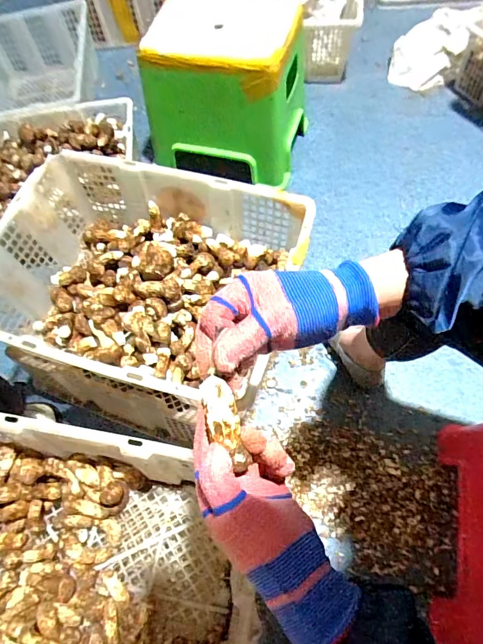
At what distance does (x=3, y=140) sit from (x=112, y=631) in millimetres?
1224

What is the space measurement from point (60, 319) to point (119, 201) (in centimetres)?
26.3

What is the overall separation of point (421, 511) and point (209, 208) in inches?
25.67

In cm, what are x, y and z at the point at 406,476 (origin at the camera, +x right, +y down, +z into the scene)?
(30.7, 28.9, 73.9)

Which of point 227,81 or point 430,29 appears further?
point 430,29

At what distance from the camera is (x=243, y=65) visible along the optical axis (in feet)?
2.872

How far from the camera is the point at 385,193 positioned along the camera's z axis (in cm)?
104.1

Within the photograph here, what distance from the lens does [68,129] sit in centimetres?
108.2

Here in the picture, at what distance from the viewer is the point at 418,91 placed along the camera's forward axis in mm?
1213

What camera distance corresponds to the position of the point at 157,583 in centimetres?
51.4

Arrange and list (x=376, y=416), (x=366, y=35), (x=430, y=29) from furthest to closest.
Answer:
1. (x=366, y=35)
2. (x=430, y=29)
3. (x=376, y=416)

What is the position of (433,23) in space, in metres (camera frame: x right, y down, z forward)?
(0.537, -0.830, 1.211)

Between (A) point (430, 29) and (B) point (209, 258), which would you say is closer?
(B) point (209, 258)

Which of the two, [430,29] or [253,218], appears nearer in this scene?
[253,218]

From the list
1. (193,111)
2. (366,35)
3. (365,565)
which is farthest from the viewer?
(366,35)

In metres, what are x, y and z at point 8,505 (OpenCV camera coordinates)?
(-0.323, 0.255, 0.531)

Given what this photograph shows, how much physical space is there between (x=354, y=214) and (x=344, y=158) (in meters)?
0.191

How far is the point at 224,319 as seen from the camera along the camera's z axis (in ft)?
0.983

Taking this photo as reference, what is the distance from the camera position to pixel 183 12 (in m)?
1.054

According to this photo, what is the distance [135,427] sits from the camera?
0.819 meters

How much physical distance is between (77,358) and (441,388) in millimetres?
696

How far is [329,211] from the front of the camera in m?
1.040

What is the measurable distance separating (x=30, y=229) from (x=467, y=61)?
116.7 cm
